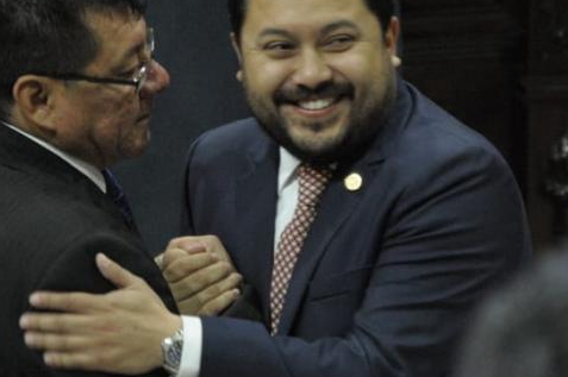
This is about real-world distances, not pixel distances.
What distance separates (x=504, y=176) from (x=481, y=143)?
0.16 feet

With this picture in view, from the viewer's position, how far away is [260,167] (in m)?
5.87

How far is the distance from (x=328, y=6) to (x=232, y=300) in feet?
1.22

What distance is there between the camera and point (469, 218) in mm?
5481

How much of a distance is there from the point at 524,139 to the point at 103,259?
3374mm

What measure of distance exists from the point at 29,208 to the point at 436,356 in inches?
21.3

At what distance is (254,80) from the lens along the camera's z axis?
5.74 metres

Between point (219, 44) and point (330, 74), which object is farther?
point (219, 44)

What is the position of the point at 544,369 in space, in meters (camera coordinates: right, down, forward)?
(0.15, 0.11, 2.76)

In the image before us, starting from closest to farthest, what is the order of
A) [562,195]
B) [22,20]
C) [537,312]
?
[537,312], [22,20], [562,195]

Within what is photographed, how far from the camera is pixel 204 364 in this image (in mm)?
5332

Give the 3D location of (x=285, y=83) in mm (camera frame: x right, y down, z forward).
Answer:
(1, -126, 5652)

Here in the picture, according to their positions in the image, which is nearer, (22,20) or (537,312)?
(537,312)

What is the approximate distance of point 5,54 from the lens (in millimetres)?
5437

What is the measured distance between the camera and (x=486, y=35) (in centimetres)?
852

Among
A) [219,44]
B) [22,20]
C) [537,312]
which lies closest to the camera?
[537,312]

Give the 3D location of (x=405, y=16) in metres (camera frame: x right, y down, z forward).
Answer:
(0.22, -0.31, 8.51)

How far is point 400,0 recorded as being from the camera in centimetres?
847

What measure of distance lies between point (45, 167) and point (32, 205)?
144 millimetres

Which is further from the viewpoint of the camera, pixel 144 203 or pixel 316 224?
pixel 144 203

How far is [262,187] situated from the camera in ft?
19.1

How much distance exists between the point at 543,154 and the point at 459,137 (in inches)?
114

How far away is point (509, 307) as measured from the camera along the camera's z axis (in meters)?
2.82
